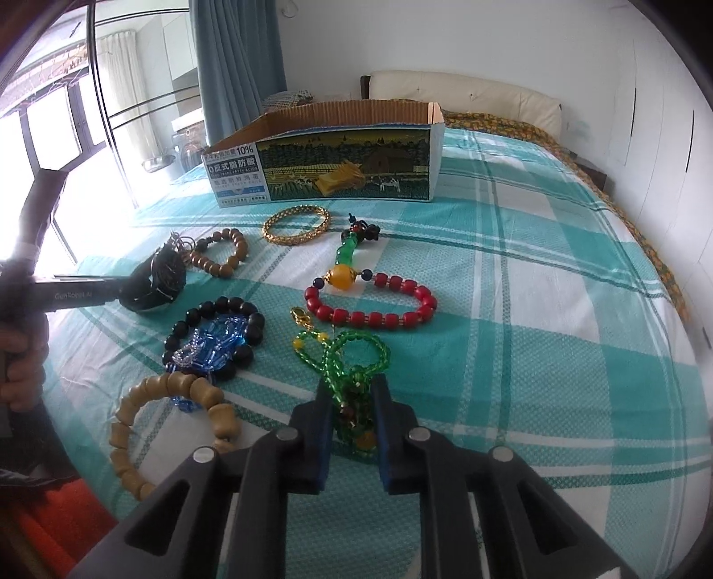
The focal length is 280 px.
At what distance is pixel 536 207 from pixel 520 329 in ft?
0.679

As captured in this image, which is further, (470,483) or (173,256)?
(173,256)

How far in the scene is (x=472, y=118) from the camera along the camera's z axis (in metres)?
1.573

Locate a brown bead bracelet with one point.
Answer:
(223, 254)

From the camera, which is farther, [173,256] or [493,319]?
[173,256]

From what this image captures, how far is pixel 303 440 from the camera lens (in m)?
0.075

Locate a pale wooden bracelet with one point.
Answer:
[170,414]

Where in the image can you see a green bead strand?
(357,352)

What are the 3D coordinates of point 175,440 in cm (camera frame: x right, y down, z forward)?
(-10.0, 7.5, 11.9)

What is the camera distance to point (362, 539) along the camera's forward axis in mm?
85

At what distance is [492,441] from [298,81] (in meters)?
3.003

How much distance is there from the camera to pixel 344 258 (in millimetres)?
203

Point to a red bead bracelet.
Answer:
(379,303)

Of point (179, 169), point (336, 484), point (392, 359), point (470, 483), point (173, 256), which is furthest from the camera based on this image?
point (179, 169)

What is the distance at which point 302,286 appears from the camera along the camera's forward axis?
7.69 inches

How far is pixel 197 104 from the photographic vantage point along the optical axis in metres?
1.782

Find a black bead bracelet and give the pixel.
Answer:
(223, 325)

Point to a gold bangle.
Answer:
(297, 225)

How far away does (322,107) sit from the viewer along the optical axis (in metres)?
0.350

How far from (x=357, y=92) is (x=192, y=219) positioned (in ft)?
8.161

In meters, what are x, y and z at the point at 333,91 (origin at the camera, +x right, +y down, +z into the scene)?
(-0.172, -2.050, 1.984)

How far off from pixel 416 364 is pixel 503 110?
2.438 metres

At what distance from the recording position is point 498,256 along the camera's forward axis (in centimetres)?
19.9
